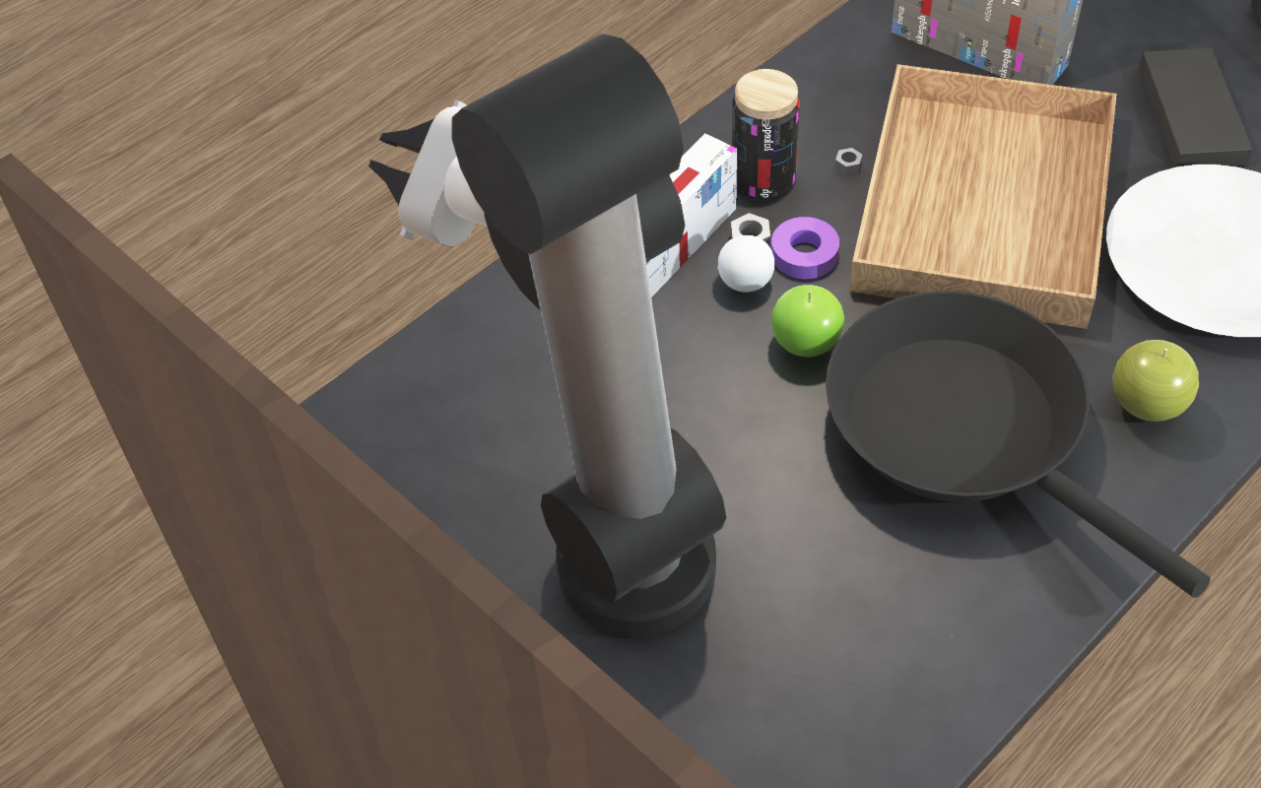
Q1. From the camera, how far is the nut at (x=849, y=157)? Use meters. Answer in a sentence.
A1. Along the camera's viewing axis, the nut at (x=849, y=157) is 1.76 m out.

Q2. Hey, which is nearer the camera, the point at (x=367, y=193) or the point at (x=1030, y=381)? Answer in a sentence.
A2. In this photo, of the point at (x=367, y=193) and the point at (x=1030, y=381), the one closer to the camera is the point at (x=1030, y=381).

Q3. How far does the camera sit from the point at (x=724, y=270)? Use meters. Answer in a sentence.
A3. The point at (x=724, y=270) sits 1.62 m from the camera.

Q4. distance from camera to the pan at (x=974, y=409)? Use meters. Answer in a sentence.
A4. The camera is separated from the pan at (x=974, y=409) by 1.55 m.

